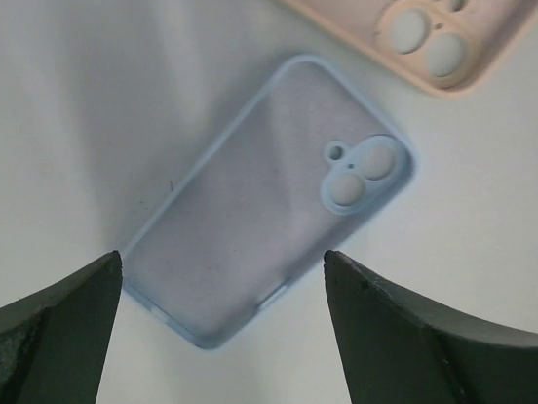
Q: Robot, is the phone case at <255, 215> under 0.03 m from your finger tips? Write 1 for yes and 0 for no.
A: 0
